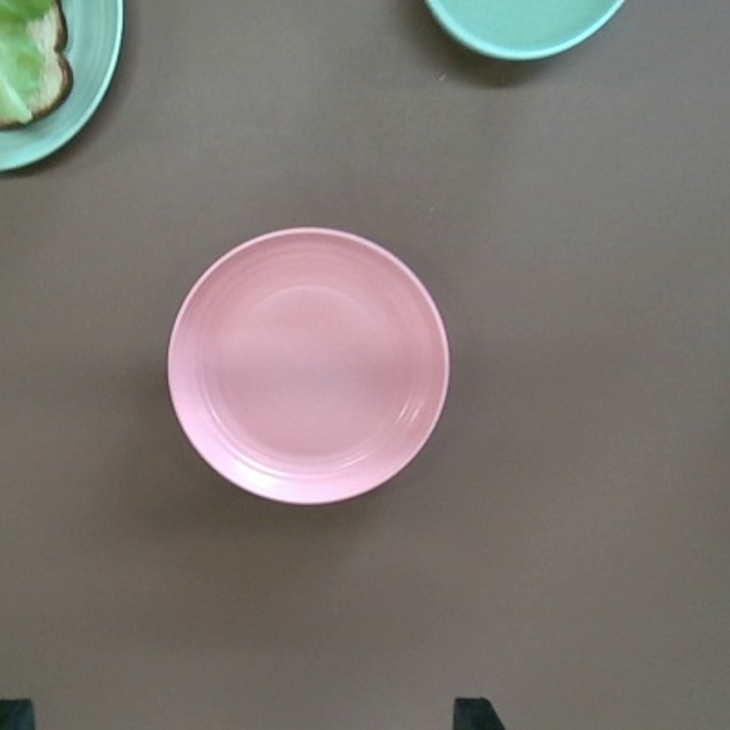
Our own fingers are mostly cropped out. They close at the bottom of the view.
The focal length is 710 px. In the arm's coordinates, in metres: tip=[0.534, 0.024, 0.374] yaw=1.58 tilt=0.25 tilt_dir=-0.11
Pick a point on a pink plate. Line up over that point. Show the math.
Pink plate: at (308, 355)
Where the gripper would land: (291, 360)
Gap right in the image ≈ 0.012 m
Gap up in the image ≈ 0.004 m
Image right, in the arm's axes = (cos(yaw), sin(yaw)) = (cos(1.58), sin(1.58)) = (-0.009, 1.000)
Image up, in the arm's axes = (-sin(yaw), cos(yaw)) = (-1.000, -0.009)
Move = gap right * image right + gap up * image up = 0.012 * (-0.009, 1.000) + 0.004 * (-1.000, -0.009) = (-0.004, 0.012) m
New position = tip + move = (0.534, 0.024) + (-0.004, 0.012) = (0.530, 0.036) m
Length of the move = sqrt((-0.004)^2 + 0.012^2) = 0.013 m
Lined up before moving (within 0.02 m)? 0.013 < 0.02, so yes
